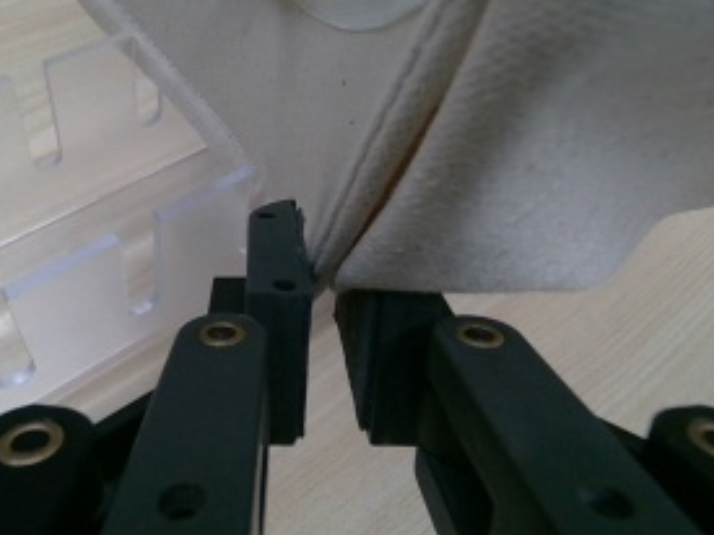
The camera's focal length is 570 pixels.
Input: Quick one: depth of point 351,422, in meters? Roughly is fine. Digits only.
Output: 0.19
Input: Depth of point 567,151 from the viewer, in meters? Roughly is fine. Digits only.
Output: 0.08
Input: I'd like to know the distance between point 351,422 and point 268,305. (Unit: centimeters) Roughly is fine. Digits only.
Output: 11
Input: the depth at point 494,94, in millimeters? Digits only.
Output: 68
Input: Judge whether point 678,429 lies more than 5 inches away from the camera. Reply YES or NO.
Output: NO
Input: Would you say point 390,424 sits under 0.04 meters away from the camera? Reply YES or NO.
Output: NO
